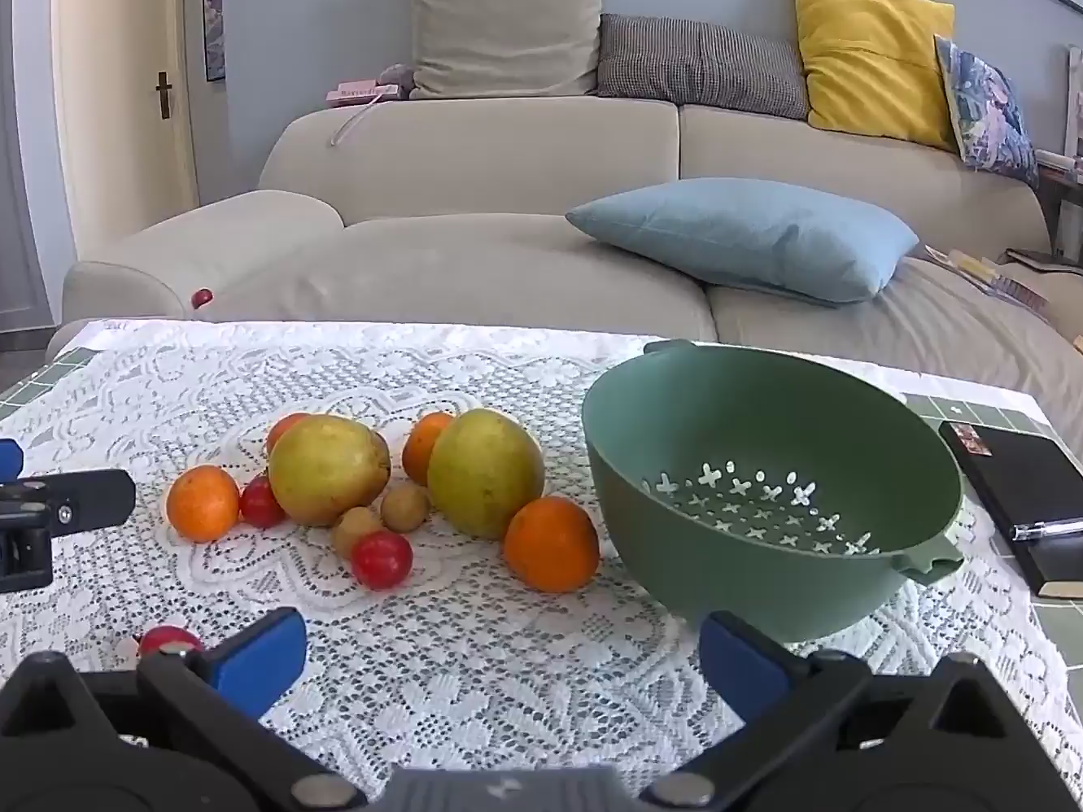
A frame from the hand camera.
With zero at the image's left edge, would a horizontal ruler reading at the black notebook at pixel 1026,482 exceed one at the green colander at pixel 773,489? Answer: Yes
If you walked around to the far side and faced the camera, would the black notebook at pixel 1026,482 be on your right or left relative to the green colander at pixel 773,489? Answer: Left
